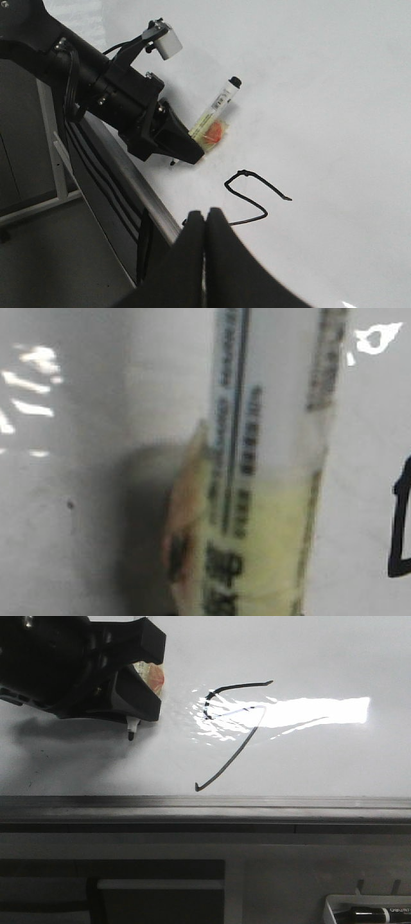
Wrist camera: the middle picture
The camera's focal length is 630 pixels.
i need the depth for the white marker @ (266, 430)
71 mm

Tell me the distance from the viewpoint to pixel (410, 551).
152 mm

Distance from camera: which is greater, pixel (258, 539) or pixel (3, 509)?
pixel (3, 509)

